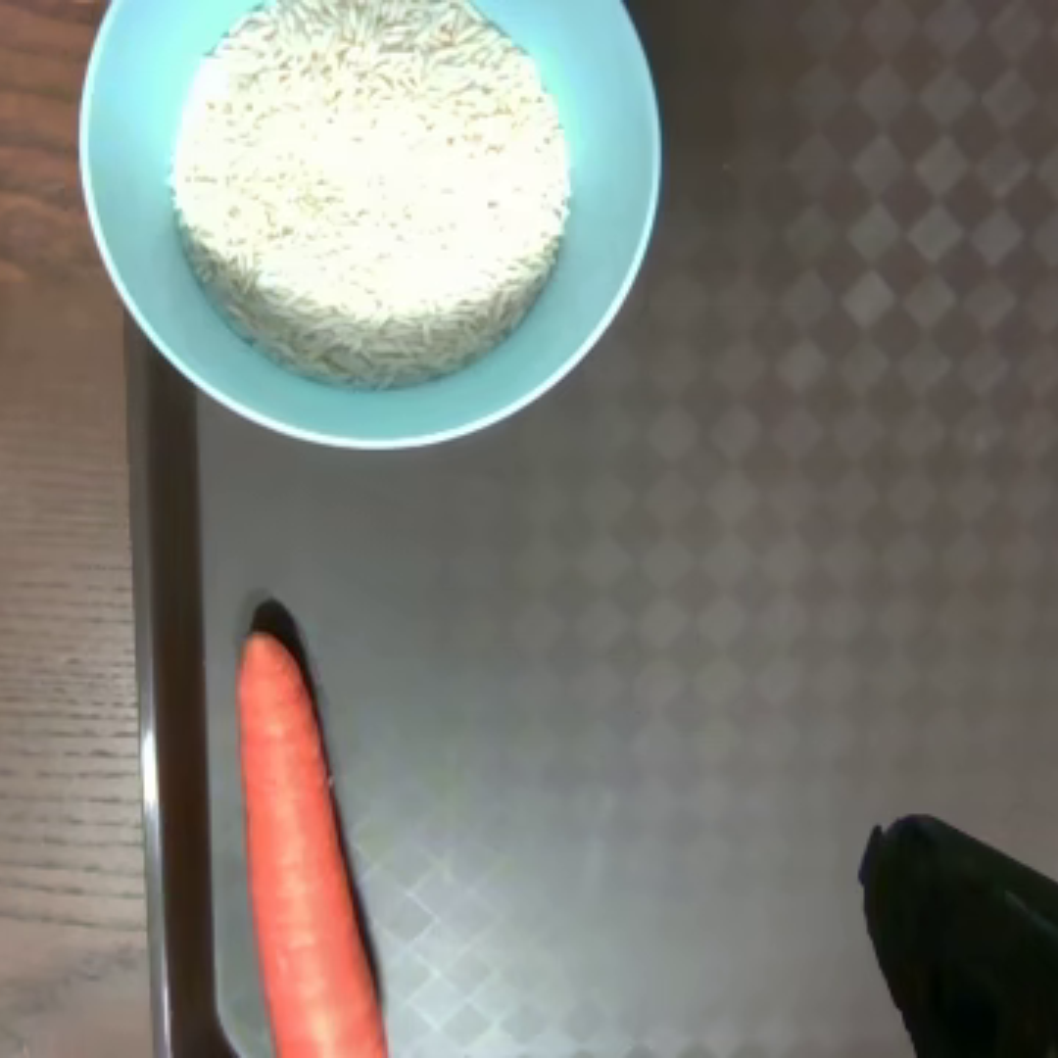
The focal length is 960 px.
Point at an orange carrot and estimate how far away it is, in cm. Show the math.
Pixel: (315, 971)
Edge pixels: (248, 859), (340, 839)
Span in the image = √((340 − 248)² + (859 − 839)²) = 94 px
Real span ≈ 2.5 cm
Distance = focal length × real span / span in the image = 960 × 2.5 / 94 = 25.5 cm
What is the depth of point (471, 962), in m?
0.28
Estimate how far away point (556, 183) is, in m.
0.23
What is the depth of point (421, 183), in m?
0.23
